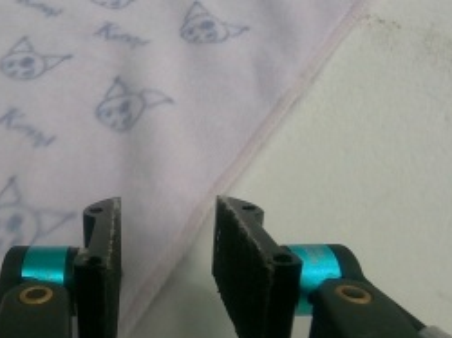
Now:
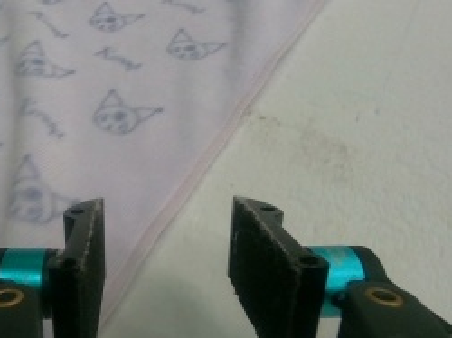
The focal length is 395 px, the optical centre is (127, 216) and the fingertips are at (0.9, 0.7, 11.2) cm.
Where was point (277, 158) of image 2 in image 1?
[400, 56]
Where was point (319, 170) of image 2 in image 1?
[445, 68]
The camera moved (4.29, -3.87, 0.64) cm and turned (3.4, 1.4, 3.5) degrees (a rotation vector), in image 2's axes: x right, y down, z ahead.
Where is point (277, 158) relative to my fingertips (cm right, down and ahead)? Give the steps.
In image 1: (400, 56)
Lens distortion: small
Without the rotation = (400, 56) rotated by (-3.4, -1.4, -3.5) degrees = (371, 70)
Shift in x = 371 - 277 = 94 px
Pixels from centre = 371 - 127 = 244 px
Depth = (focal length * move right - pixels from centre * move ahead) / shift = (395 * 4.29 - 244 * 0.64) / 94 = (1694.55 - 156.16) / 94 = 1538.39 / 94 = 16.4 cm
Right of the camera = (x - centre x) * depth / focal length = (277 - 127) * 16.4 / 395 = 6.2 cm
Down from the camera = (y - centre y) * depth / focal length = (158 - 216) * 16.4 / 395 = -2.4 cm
Offset = (right, down, depth) - fingertips = (6.2, -2.4, 16.4) - (0.9, 0.7, 11.2) = (5.3, -3.1, 5.2) cm
Between the fingers? no
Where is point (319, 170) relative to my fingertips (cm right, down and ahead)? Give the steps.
In image 1: (445, 68)
Lens distortion: small
Without the rotation = (445, 68) rotated by (-3.4, -1.4, -3.5) degrees = (414, 79)
Shift in x = 414 - 319 = 95 px
Pixels from centre = 414 - 127 = 287 px
Depth = (focal length * move right - pixels from centre * move ahead) / shift = (395 * 4.29 - 287 * 0.64) / 95 = (1694.55 - 183.68) / 95 = 1510.87 / 95 = 15.9 cm
Right of the camera = (x - centre x) * depth / focal length = (319 - 127) * 15.9 / 395 = 7.7 cm
Down from the camera = (y - centre y) * depth / focal length = (170 - 216) * 15.9 / 395 = -1.9 cm
Offset = (right, down, depth) - fingertips = (7.7, -1.9, 15.9) - (0.9, 0.7, 11.2) = (6.8, -2.6, 4.7) cm
Between the fingers? no
